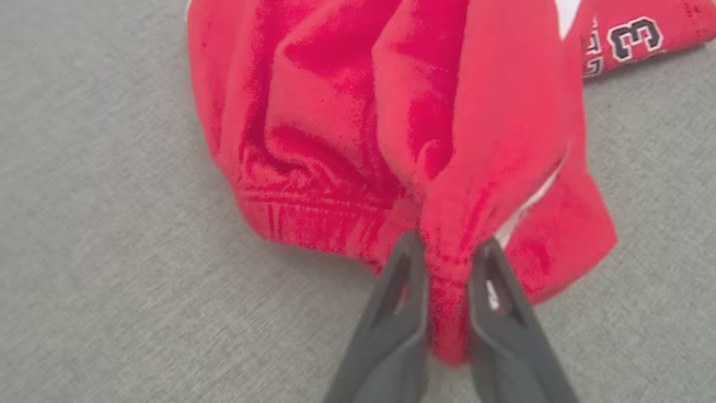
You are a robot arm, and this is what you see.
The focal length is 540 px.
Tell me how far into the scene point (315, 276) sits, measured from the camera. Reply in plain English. In camera coordinates, point (315, 276) has a depth of 20.2 cm.
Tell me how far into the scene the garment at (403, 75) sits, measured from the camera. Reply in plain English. In camera coordinates, the garment at (403, 75) has a depth of 17.4 cm.
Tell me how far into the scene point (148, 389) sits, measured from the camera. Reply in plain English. In camera coordinates, point (148, 389) has a depth of 18.7 cm.
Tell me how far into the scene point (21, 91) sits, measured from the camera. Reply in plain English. In camera coordinates, point (21, 91) has a depth of 26.2 cm.
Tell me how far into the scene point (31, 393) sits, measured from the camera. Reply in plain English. In camera coordinates, point (31, 393) has a depth of 19.0 cm.
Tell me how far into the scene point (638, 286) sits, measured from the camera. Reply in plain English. In camera coordinates, point (638, 286) has a depth of 19.7 cm.
